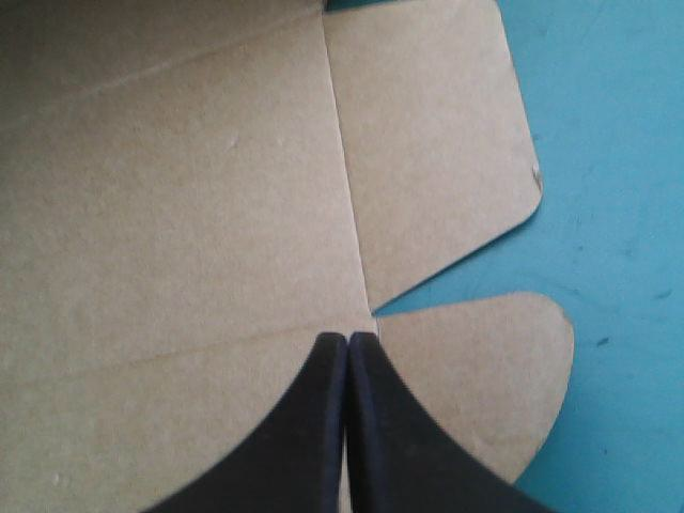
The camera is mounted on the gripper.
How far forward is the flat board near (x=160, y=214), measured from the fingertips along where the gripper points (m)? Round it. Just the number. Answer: 0.20
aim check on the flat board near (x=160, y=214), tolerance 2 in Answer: No
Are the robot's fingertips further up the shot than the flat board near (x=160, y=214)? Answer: No
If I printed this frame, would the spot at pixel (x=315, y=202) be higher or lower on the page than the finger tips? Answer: Higher
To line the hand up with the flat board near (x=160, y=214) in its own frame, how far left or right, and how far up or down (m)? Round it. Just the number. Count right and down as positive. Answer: (-0.11, 0.03)
